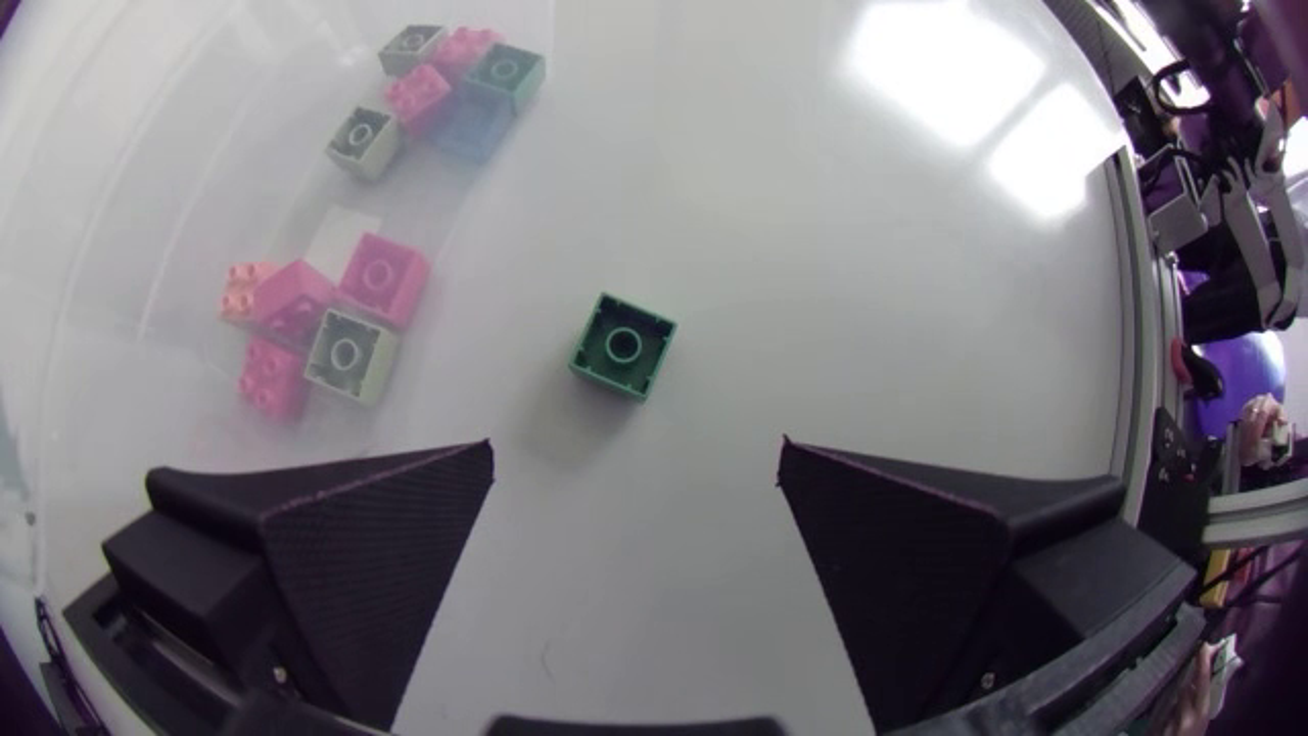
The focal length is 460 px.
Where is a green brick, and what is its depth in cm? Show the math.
Pixel: (624, 340)
Opposite edges: (606, 384), (638, 307)
Size in pixels = √((638 - 606)² + (384 - 307)²) = 83 px
Real size ≈ 3.2 cm
Distance from the camera = focal length × real size / size in pixels = 460 × 3.2 / 83 = 17.7 cm
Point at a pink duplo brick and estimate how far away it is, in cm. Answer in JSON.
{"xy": [389, 268], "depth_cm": 17.4}
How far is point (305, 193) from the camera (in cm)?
19.3
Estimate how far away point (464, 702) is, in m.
0.151
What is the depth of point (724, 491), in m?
0.181
